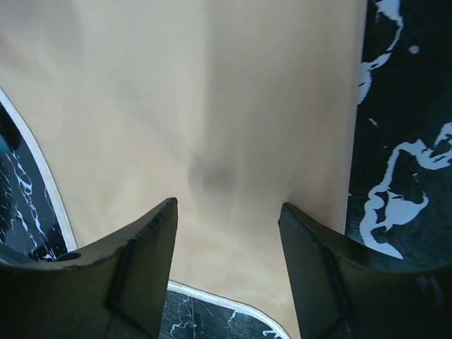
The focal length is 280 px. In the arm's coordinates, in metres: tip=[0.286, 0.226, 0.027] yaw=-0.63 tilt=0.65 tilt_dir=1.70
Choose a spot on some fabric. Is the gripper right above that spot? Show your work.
Fabric: pixel (217, 105)
Spot straight below the gripper: (239, 195)
Error right in the image ≈ -0.011 m
Error up in the image ≈ 0.051 m
Image right, in the arm's axes = (cos(yaw), sin(yaw)) = (cos(-0.63), sin(-0.63)) = (0.808, -0.589)
Image up, in the arm's axes = (-sin(yaw), cos(yaw)) = (0.589, 0.808)
Move = error right × image right + error up × image up = -0.011 × (0.808, -0.589) + 0.051 × (0.589, 0.808) = (0.021, 0.048) m
New position = tip + move = (0.286, 0.226) + (0.021, 0.048) = (0.307, 0.274) m
Length of the move = √(0.021² + 0.048²) = 0.052 m
Lined up (within 0.02 m)? 0.052 ≥ 0.02, so no
